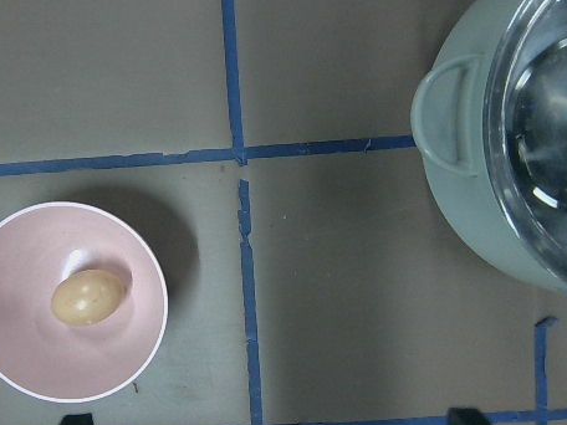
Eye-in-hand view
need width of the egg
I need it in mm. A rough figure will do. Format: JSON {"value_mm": 52}
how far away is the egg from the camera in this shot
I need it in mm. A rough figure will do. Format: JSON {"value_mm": 447}
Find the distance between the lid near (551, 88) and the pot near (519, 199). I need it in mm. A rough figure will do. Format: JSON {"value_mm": 124}
